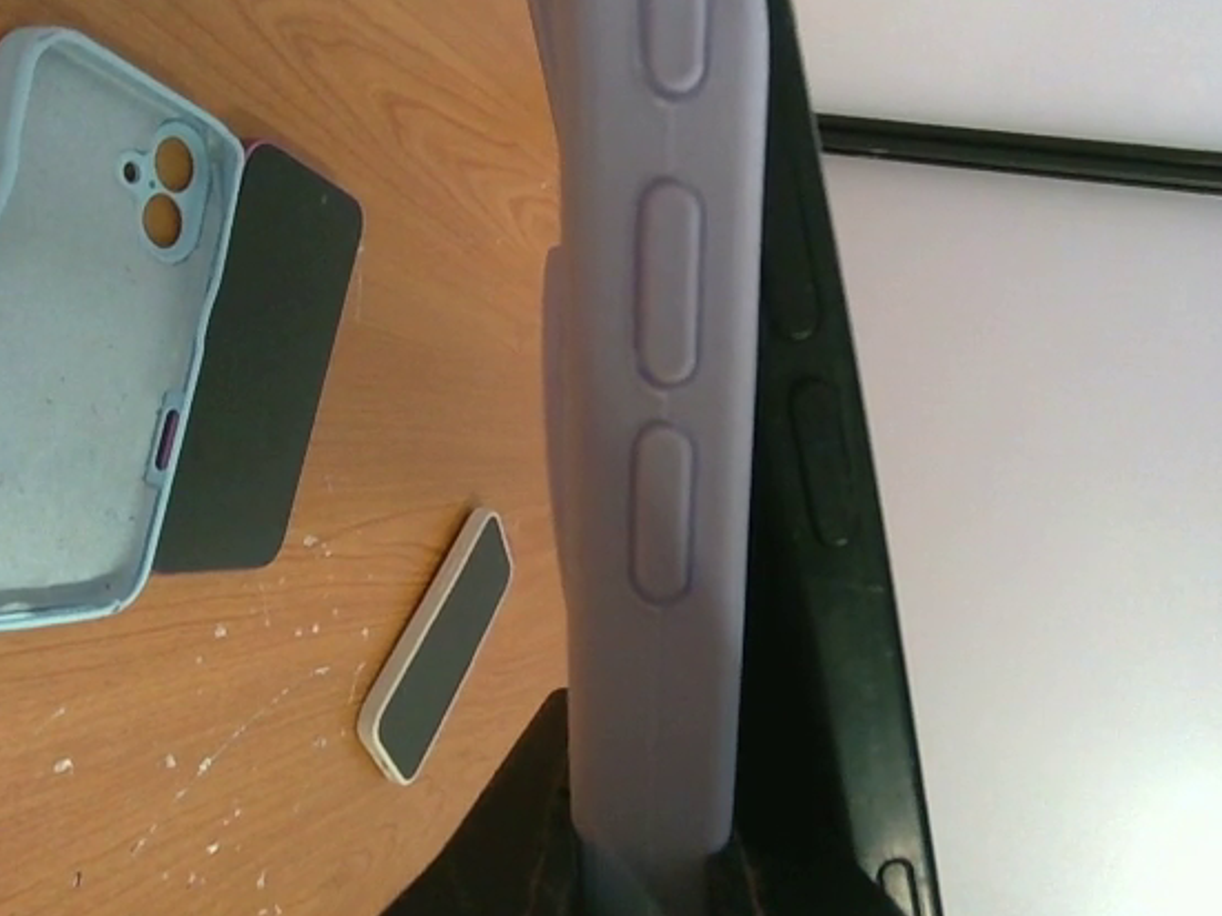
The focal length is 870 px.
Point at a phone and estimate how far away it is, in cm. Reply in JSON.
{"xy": [406, 706], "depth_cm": 45.5}
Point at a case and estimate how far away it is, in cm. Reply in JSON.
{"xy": [67, 324], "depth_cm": 23.1}
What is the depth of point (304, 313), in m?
0.32
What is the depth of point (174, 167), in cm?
25.9
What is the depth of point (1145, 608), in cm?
76.8
